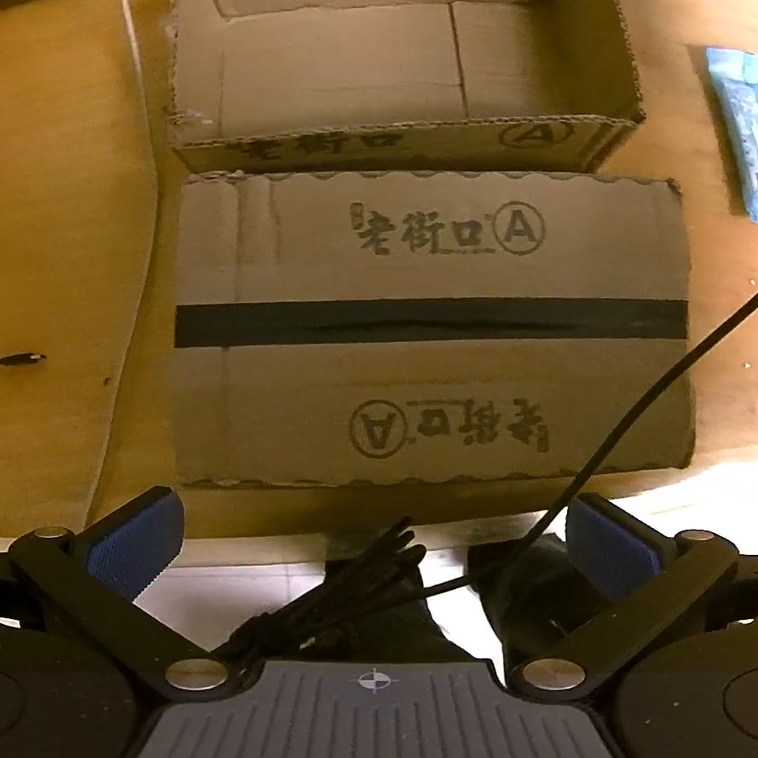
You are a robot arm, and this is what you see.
Query: Planning a pinch grasp on the cardboard box at pixel (402, 327): how wide is it?
A. 7.0cm
B. 22.7cm
C. 12.6cm
D. 40.9cm
Result: C
Query: How far back from the lens is the cardboard box at pixel (402, 327)?
A. 50.4cm
B. 11.5cm
C. 5.5cm
D. 24.1cm
Result: D
